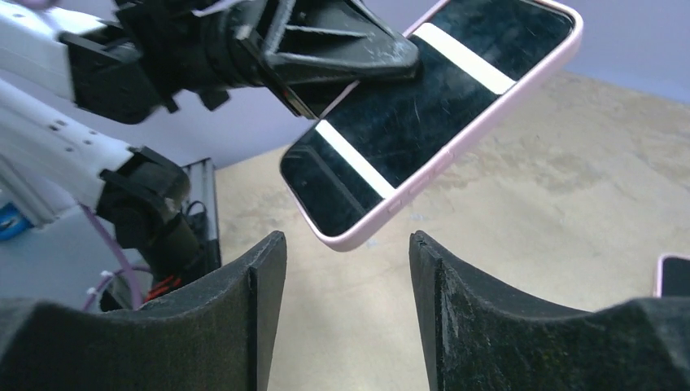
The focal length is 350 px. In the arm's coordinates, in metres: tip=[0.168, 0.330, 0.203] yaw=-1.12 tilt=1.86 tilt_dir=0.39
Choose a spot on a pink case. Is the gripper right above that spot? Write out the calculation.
Pink case: at (343, 243)
Spot straight below the gripper: (349, 243)
Gap right in the image ≈ -0.003 m
Gap up in the image ≈ 0.004 m
Image right, in the arm's axes = (cos(yaw), sin(yaw)) = (cos(-1.12), sin(-1.12)) = (0.436, -0.900)
Image up, in the arm's axes = (-sin(yaw), cos(yaw)) = (0.900, 0.436)
Move = gap right × image right + gap up × image up = -0.003 × (0.436, -0.900) + 0.004 × (0.900, 0.436) = (0.002, 0.004) m
Goal = tip + move = (0.168, 0.330) + (0.002, 0.004) = (0.170, 0.334) m
Distance to move = √(0.002² + 0.004²) = 0.004 m
Lined up (within 0.02 m)? 0.004 < 0.02, so yes
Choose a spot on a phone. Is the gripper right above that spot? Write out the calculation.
Phone: at (394, 130)
Spot straight below the gripper: (349, 243)
Gap right in the image ≈ 0.028 m
Gap up in the image ≈ 0.041 m
Image right, in the arm's axes = (cos(yaw), sin(yaw)) = (cos(-1.12), sin(-1.12)) = (0.436, -0.900)
Image up, in the arm's axes = (-sin(yaw), cos(yaw)) = (0.900, 0.436)
Move = gap right × image right + gap up × image up = 0.028 × (0.436, -0.900) + 0.041 × (0.900, 0.436) = (0.049, -0.007) m
Goal = tip + move = (0.168, 0.330) + (0.049, -0.007) = (0.217, 0.323) m
Distance to move = √(0.049² + (-0.007)²) = 0.049 m
Lined up (within 0.02 m)? 0.049 ≥ 0.02, so no
